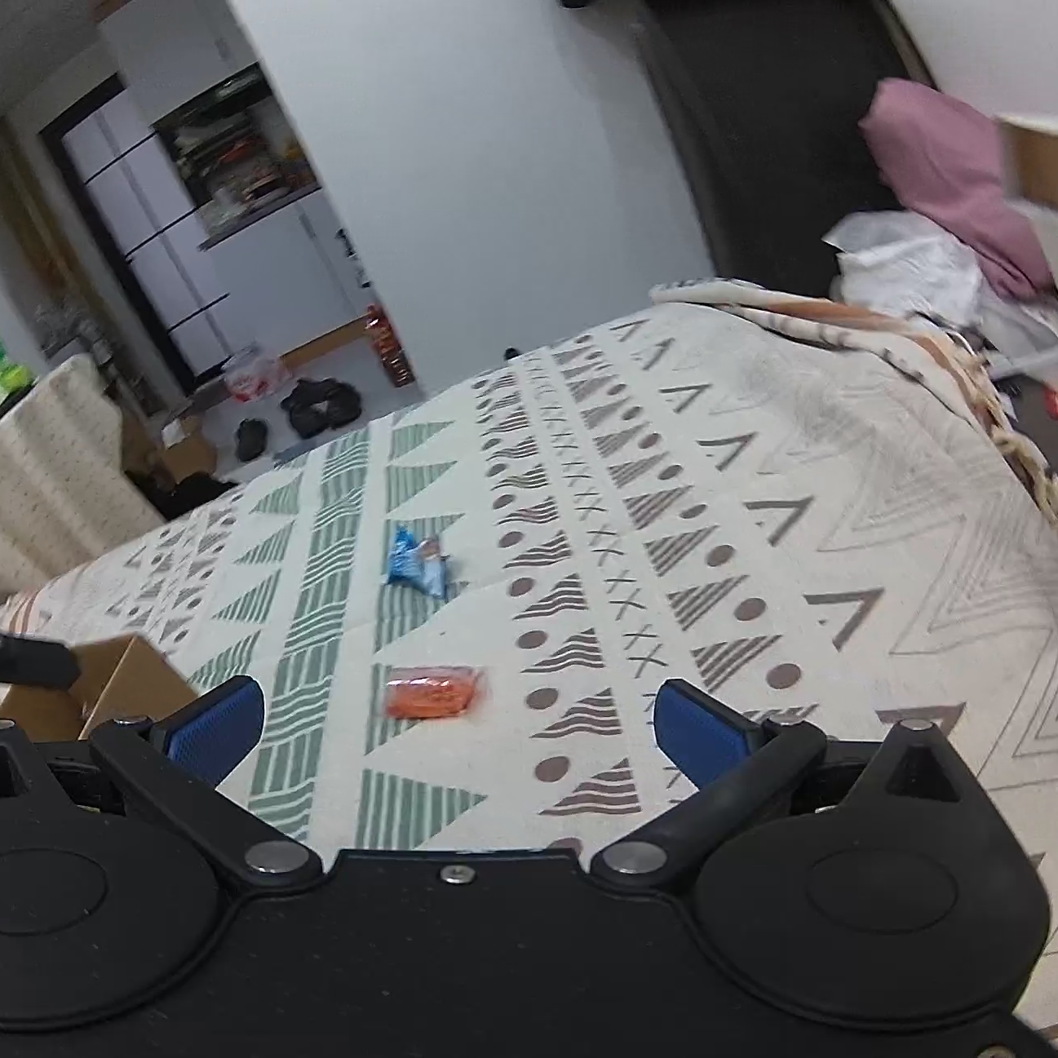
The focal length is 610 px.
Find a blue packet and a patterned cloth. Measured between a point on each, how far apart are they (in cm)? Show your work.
Blue packet: pixel (415, 562), depth ≈ 42.0 cm
Patterned cloth: pixel (39, 496), depth ≈ 87.9 cm
Gap in the image plane ≈ 70.3 cm
Depth gap = 87.9 - 42.0 = 45.9 cm
Straight-line distance = √(gap in the image plane² + depth gap²) = √(70.3² + 45.9²) = 84.0 cm
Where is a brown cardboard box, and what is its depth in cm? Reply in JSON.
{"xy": [125, 680], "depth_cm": 32.7}
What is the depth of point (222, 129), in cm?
239.5
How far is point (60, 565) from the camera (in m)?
0.940
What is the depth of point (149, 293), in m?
2.936
